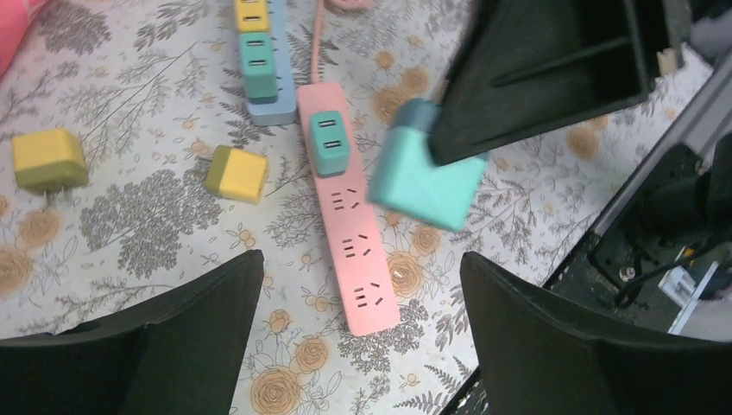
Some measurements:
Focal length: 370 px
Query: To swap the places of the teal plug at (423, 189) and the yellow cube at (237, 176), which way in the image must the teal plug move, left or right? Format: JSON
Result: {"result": "left"}
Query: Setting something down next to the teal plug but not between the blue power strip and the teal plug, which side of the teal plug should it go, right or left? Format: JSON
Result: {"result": "right"}
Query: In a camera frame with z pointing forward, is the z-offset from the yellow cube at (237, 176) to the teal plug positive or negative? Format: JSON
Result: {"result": "negative"}
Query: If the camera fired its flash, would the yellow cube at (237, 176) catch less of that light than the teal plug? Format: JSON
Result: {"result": "yes"}
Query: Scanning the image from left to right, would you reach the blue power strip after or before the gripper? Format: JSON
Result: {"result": "before"}
